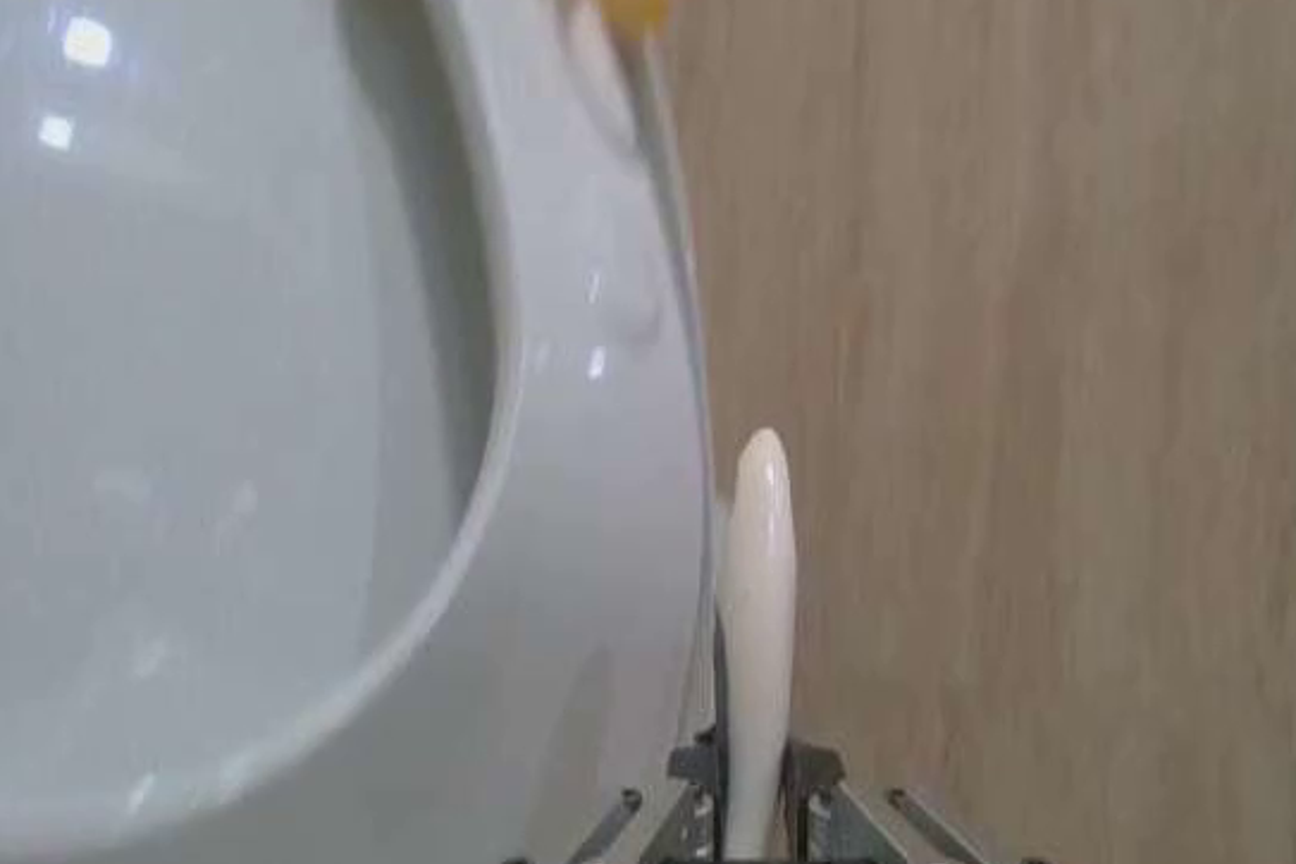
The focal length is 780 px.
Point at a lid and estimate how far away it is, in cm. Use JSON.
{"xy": [237, 423], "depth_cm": 24.1}
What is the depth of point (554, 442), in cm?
25.2
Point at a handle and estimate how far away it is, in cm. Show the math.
Pixel: (757, 612)
Opposite edges: (724, 644), (793, 644)
Span in the image = 793 − 724 = 69 px
Physical span ≈ 1.9 cm
Depth = focal length × physical span ÷ span in the image = 780 × 1.9 ÷ 69 = 21.5 cm
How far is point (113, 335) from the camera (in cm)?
22.5
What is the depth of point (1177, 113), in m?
0.469
